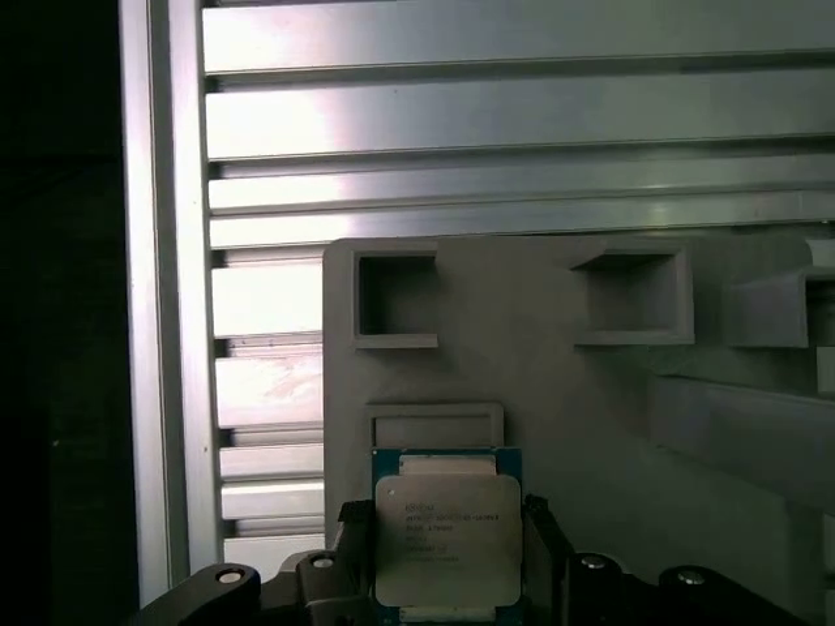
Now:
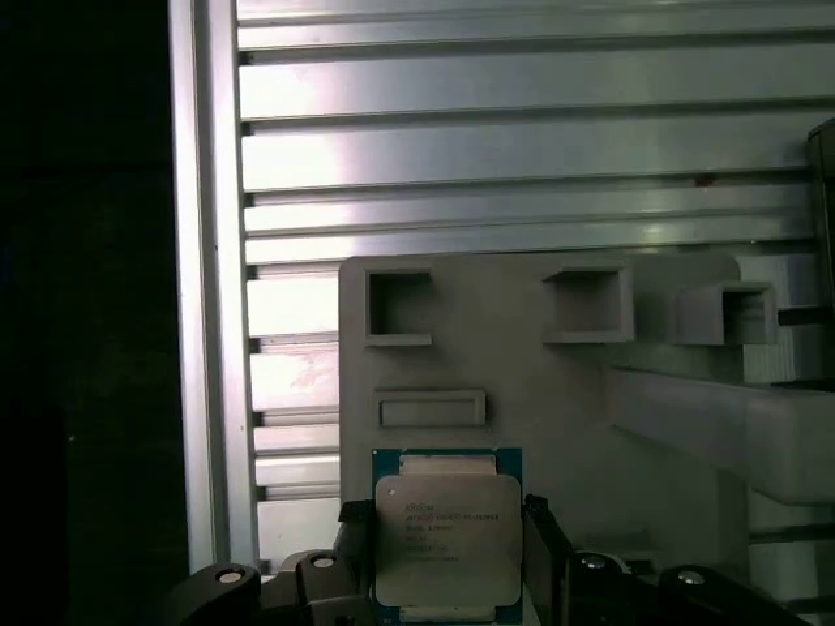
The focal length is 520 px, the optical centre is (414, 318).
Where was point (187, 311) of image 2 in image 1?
[138, 305]
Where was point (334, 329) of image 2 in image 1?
[318, 328]
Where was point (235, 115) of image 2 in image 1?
[198, 67]
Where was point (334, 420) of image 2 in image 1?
[317, 438]
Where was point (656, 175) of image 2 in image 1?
[709, 142]
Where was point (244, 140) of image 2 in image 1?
[209, 98]
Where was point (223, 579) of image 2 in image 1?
on the gripper
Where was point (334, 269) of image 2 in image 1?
[318, 254]
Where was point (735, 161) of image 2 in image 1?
[804, 124]
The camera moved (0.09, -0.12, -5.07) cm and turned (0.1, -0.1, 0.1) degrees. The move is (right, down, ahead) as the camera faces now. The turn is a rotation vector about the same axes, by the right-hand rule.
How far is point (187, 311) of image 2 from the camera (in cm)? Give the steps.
Same point in image 1: (138, 305)
Lens distortion: small
Corrected for the turn = (138, 305) rotated by (-0.1, 0.1, -0.1) degrees = (139, 306)
Disparity in x = 139 − 187 = -48 px
Pixels from centre = 139 − 414 = -275 px
Depth = (focal length × move right − pixels from centre × move ahead) / disparity = (520 × 0.09 − (-275) × (-5.07)) / (-48) = (46.8 − 1394.25) / (-48) = -1347.45 / (-48) = 28.1 cm
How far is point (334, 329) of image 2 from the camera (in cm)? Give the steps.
Same point in image 1: (318, 328)
Lens distortion: small
Corrected for the turn = (318, 328) rotated by (-0.1, 0.1, -0.1) degrees = (319, 329)
Disparity in x = 319 − 334 = -15 px
Pixels from centre = 319 − 414 = -95 px
Depth = (focal length × move right − pixels from centre × move ahead) / disparity = (520 × 0.09 − (-95) × (-5.07)) / (-15) = (46.8 − 481.65) / (-15) = -434.85 / (-15) = 29.0 cm
